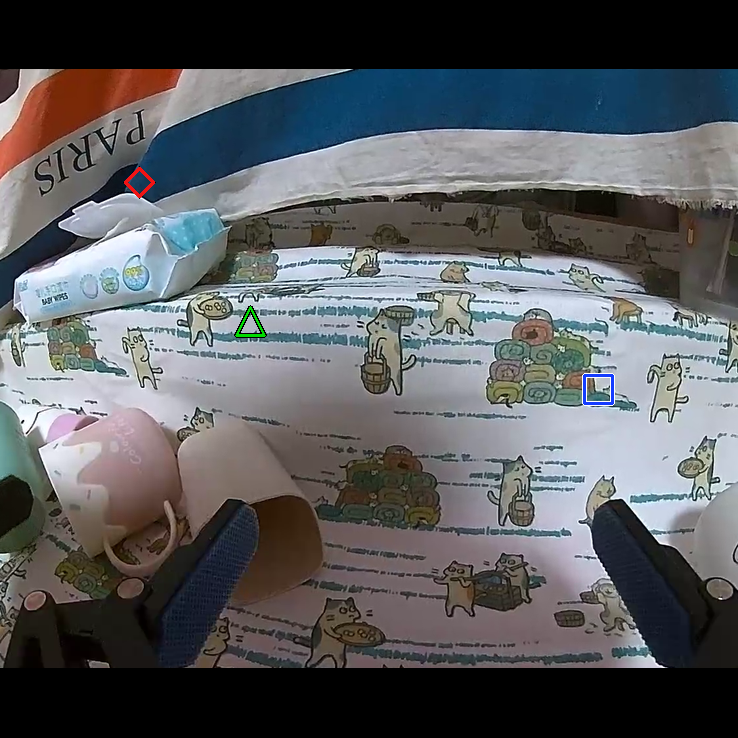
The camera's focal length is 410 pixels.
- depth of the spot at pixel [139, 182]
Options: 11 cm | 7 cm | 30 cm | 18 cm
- 30 cm
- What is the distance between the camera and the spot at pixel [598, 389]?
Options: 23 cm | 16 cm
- 23 cm
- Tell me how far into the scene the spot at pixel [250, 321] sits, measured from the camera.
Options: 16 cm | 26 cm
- 26 cm
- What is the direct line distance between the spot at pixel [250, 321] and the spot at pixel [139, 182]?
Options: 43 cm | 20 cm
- 20 cm
